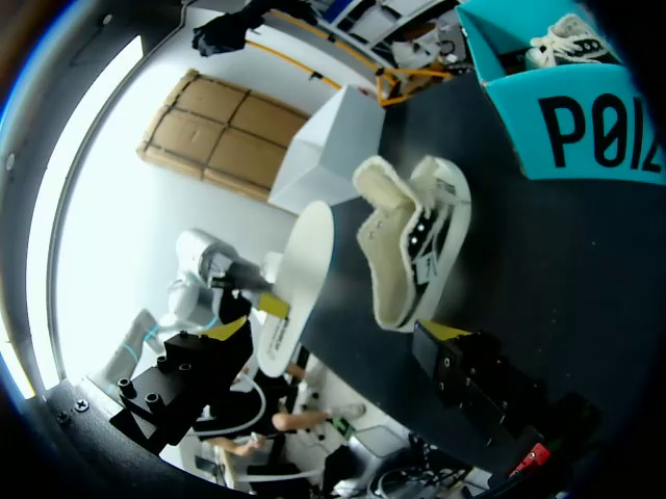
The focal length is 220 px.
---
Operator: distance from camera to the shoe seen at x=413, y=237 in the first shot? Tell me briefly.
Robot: Estimated at 23.1 centimetres.
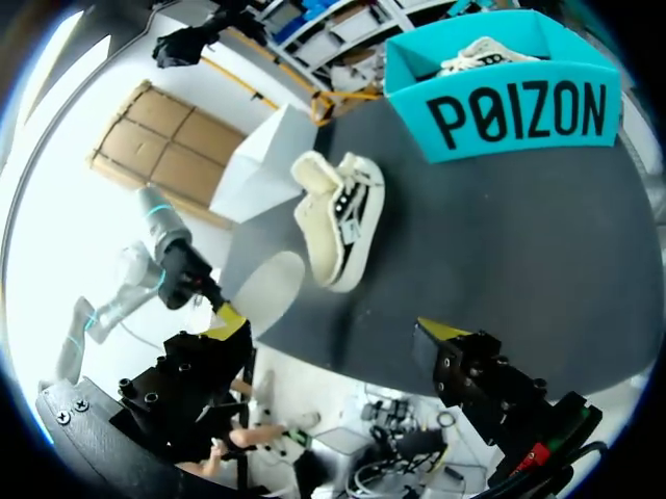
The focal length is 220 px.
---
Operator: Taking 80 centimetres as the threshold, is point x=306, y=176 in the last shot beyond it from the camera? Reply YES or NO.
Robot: NO
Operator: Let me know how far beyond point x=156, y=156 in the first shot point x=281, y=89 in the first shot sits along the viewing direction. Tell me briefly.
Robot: Around 51.8 centimetres deeper.
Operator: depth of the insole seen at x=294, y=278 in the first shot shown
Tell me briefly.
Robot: The depth is 27.7 centimetres.
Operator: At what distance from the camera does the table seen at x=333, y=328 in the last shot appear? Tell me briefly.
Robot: It's roughly 35.9 centimetres from the lens.
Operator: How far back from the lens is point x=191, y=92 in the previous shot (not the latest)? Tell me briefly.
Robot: About 111.7 centimetres.
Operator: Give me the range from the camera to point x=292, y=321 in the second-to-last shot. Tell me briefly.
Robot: Close to 25.3 centimetres.
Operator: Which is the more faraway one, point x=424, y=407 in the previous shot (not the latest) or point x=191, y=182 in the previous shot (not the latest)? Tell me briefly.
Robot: Point x=191, y=182 in the previous shot (not the latest) is deeper.
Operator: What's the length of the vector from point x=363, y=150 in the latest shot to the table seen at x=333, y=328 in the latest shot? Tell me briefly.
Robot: Roughly 38.8 centimetres in a straight line.
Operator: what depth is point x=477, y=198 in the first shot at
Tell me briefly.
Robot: Point x=477, y=198 in the first shot sits about 25.6 centimetres away.
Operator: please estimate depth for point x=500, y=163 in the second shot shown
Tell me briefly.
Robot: Approximately 24.9 centimetres.
